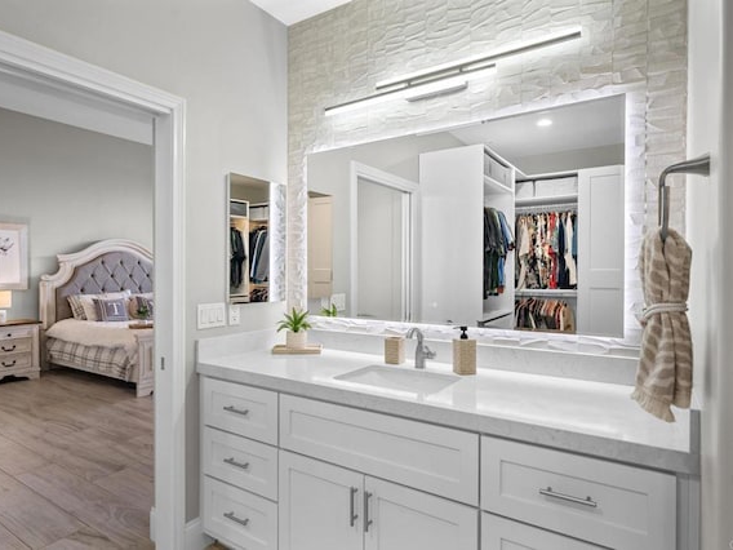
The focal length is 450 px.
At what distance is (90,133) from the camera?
20.3 ft

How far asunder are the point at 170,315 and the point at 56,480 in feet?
5.49

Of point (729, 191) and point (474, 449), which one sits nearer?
point (729, 191)

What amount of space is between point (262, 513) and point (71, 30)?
6.40 ft

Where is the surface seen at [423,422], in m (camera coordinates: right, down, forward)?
(0.18, 0.47, 1.42)

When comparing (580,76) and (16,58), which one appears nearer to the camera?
(16,58)

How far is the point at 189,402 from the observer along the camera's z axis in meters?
2.01

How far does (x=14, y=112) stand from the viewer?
5401mm

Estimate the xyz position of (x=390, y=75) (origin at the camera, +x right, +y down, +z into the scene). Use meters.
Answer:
(0.12, -0.97, 2.19)

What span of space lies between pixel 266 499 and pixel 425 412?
0.83 m

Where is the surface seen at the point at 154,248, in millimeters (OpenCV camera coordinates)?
(-960, -119, 2011)

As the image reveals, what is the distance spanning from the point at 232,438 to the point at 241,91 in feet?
5.46

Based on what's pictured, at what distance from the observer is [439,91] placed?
6.72ft

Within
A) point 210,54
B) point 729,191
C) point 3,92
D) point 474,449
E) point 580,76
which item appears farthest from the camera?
point 3,92

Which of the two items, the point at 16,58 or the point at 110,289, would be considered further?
the point at 110,289

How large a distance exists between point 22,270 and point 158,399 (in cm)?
479

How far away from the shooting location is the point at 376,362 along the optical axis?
2085mm

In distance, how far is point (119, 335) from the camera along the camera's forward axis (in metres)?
4.83

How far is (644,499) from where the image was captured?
3.67 feet

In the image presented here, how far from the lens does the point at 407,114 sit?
7.12 feet

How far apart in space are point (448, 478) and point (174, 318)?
1289 mm

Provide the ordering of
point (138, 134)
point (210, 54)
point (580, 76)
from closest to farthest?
point (580, 76), point (210, 54), point (138, 134)

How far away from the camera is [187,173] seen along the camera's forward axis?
198cm
